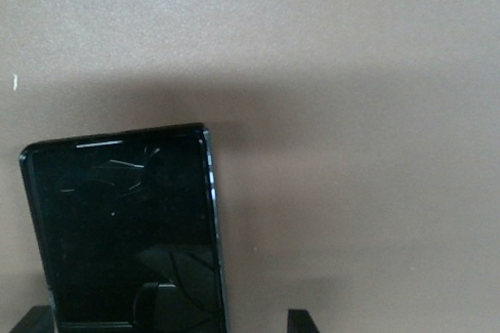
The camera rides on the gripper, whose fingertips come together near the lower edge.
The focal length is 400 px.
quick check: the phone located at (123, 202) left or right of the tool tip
left

